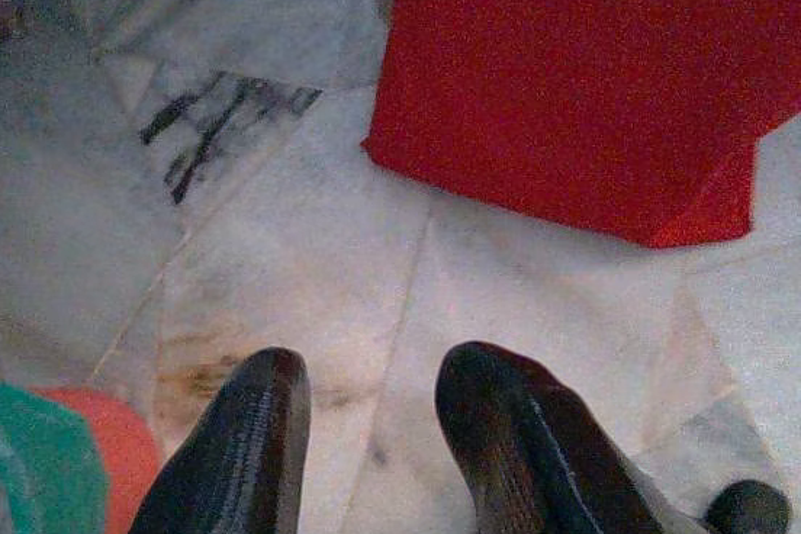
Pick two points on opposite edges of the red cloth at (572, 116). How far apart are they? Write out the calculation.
True span ≈ 33.5 cm
Edges: (375, 116), (791, 116)
Span in the image = 791 − 375 = 416 px
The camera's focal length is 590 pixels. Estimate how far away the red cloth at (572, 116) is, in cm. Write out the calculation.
Distance from the camera = focal length × true span ÷ span in the image = 590 × 33.5 ÷ 416 = 47.5 cm
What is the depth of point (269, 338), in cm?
65.7
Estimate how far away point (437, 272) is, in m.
0.631
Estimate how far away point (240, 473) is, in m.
0.064
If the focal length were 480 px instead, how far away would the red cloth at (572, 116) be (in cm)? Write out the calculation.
Distance from the camera = focal length × true span ÷ span in the image = 480 × 33.5 ÷ 416 = 38.7 cm
